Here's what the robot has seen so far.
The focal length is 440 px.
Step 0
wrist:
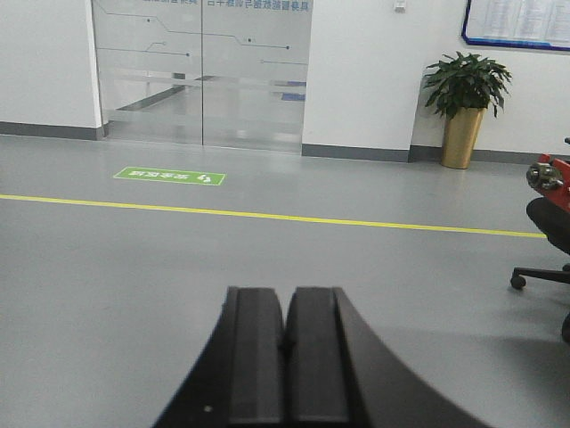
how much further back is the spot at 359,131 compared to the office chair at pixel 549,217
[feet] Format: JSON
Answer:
{"value_ft": 6.9}
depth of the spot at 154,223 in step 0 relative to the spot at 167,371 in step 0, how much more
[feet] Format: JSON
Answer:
{"value_ft": 3.4}
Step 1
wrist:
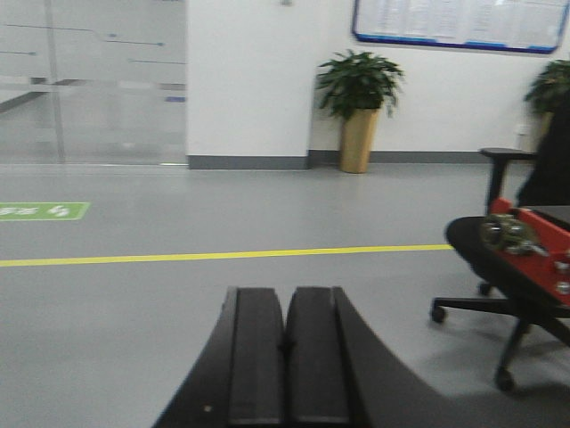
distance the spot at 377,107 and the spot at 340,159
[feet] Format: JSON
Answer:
{"value_ft": 1.7}
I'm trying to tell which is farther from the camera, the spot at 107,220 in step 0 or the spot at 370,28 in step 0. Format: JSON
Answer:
{"value": "spot at 370,28 in step 0"}
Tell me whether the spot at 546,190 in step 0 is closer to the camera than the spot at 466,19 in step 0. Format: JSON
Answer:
{"value": true}
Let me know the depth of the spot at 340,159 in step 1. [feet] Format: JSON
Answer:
{"value_ft": 12.1}
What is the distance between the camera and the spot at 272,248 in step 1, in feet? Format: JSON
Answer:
{"value_ft": 7.4}
